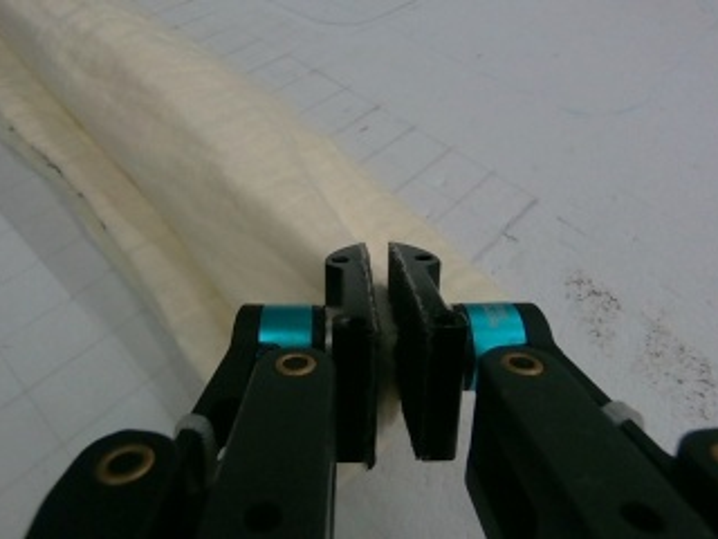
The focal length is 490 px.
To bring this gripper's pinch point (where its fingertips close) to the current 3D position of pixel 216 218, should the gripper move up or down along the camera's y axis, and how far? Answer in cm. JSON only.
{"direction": "up", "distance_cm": 1.9}

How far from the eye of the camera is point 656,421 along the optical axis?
0.448 feet

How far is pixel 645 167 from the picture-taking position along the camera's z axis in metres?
0.203

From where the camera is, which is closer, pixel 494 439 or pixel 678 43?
pixel 494 439

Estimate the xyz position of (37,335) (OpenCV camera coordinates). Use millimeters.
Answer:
(-92, 19, 133)

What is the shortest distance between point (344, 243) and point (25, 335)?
0.320 feet

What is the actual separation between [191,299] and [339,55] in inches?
6.31

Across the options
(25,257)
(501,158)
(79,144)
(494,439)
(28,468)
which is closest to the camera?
(494,439)

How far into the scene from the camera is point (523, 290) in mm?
160

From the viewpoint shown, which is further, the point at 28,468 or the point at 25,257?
the point at 25,257

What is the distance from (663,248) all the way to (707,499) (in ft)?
0.477

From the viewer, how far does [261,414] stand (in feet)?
0.190

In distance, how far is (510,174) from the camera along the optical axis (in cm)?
19.4

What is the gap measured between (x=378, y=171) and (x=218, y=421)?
0.450 ft

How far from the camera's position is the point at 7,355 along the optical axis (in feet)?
0.422

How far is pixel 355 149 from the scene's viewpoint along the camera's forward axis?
19.5cm

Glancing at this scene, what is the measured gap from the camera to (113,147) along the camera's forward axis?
15.5 cm

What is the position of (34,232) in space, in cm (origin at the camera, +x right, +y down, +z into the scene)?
(-10.8, -1.2, 15.5)

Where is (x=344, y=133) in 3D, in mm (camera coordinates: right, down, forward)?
(-6, -56, 201)

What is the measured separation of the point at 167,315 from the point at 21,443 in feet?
0.153

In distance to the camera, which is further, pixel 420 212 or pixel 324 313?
pixel 420 212

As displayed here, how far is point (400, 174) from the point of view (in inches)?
7.42

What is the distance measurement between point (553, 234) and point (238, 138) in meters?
0.112

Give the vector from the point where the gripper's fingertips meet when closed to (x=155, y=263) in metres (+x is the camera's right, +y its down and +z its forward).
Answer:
(-0.061, -0.008, 0.027)

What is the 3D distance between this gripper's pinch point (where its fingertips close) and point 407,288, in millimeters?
23

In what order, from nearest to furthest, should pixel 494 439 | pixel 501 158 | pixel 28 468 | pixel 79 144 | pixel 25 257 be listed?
pixel 494 439
pixel 28 468
pixel 25 257
pixel 79 144
pixel 501 158

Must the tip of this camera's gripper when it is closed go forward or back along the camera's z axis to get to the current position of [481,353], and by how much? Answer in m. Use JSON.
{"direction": "back", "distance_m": 0.035}
